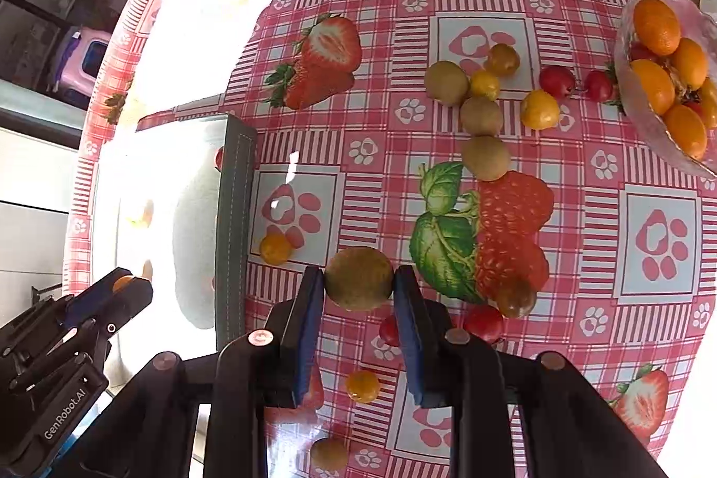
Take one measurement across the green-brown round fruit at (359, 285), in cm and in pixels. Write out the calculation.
Actual size ≈ 2.4 cm
Opposite edges: (359, 246), (359, 310)
Size in the image = 310 - 246 = 64 px
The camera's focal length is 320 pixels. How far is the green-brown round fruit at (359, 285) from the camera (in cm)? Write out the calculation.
Depth = focal length × actual size / size in the image = 320 × 2.4 / 64 = 12.0 cm
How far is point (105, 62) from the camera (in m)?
0.282
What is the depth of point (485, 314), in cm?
15.4
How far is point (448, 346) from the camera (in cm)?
7.3
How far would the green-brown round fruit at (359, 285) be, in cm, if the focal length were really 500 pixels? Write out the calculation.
Depth = focal length × actual size / size in the image = 500 × 2.4 / 64 = 18.8 cm
